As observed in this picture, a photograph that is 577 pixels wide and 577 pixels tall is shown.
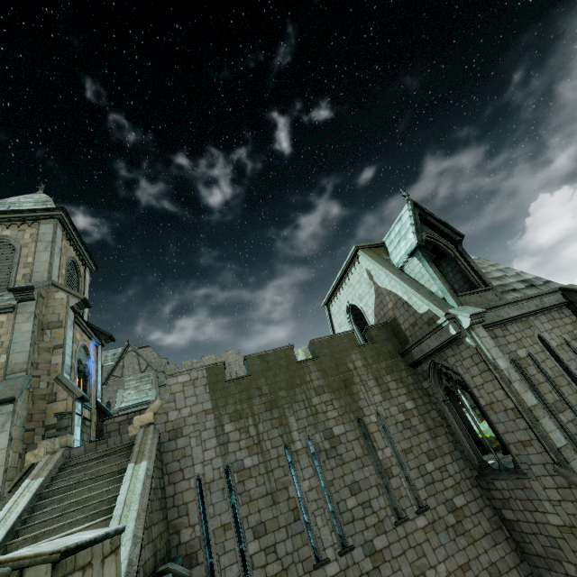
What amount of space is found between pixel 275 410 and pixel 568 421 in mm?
10330

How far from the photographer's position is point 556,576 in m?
9.23

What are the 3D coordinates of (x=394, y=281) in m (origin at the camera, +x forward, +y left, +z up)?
(13.96, -5.13, 0.33)

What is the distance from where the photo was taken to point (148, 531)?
6641 mm

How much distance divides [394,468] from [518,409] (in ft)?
16.1

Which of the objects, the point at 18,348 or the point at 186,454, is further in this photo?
the point at 18,348

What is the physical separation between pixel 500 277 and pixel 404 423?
8668 mm

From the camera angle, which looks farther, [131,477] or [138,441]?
[138,441]

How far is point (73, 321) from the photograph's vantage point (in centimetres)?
1402

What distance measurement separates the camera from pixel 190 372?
38.7 ft

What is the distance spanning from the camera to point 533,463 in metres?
9.35

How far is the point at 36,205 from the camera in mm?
17625

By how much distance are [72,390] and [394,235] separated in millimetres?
16613

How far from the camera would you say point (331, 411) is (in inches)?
472

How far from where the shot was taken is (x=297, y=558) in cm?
920

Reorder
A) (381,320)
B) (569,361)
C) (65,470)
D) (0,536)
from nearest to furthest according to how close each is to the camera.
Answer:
(0,536) → (65,470) → (569,361) → (381,320)

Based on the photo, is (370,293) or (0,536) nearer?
(0,536)

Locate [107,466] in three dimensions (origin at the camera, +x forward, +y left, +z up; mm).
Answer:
(8648, 5419, -5338)

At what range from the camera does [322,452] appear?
11.1m

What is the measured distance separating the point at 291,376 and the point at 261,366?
136cm

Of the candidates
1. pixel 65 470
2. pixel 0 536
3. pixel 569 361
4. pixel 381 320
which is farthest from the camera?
pixel 381 320

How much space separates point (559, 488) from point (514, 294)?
7.42 meters

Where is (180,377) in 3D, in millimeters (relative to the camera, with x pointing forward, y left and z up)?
(11617, 4338, -3576)
